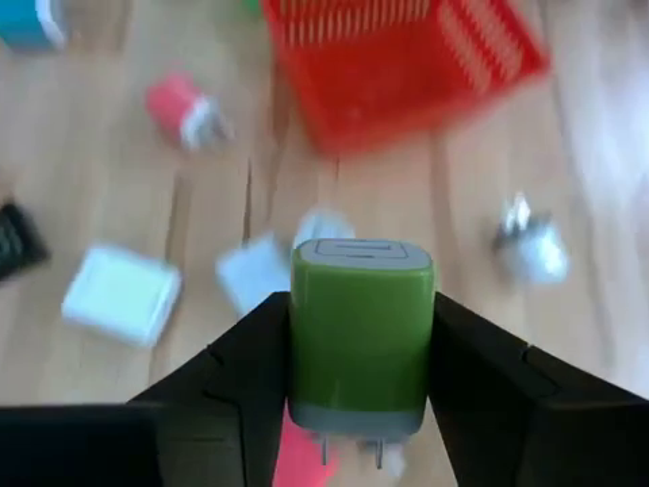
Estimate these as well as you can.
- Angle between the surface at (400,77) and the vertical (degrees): 90 degrees
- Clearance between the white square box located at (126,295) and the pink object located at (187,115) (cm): 6.5 cm
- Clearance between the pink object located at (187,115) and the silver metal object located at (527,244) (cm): 18.1 cm
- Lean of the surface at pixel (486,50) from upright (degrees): 11 degrees
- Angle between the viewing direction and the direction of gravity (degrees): 17 degrees
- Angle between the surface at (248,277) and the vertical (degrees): 81 degrees
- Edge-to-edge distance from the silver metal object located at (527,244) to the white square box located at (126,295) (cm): 18.9 cm
